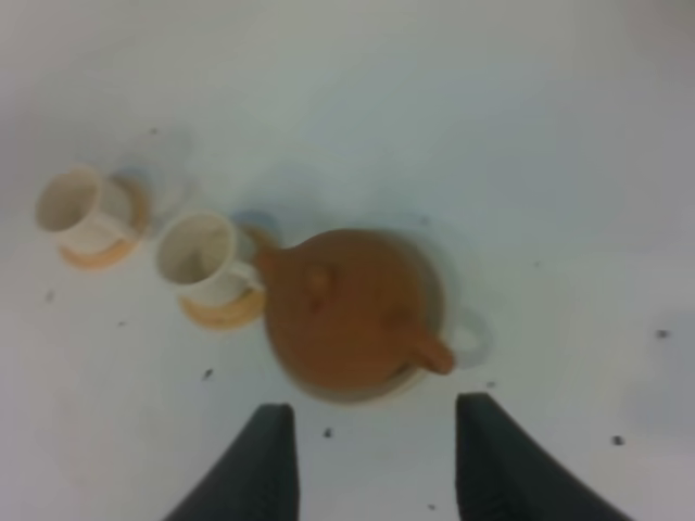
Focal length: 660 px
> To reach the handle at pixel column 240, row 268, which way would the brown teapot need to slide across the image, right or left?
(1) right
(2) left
2
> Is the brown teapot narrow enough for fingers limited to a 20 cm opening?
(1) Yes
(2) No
1
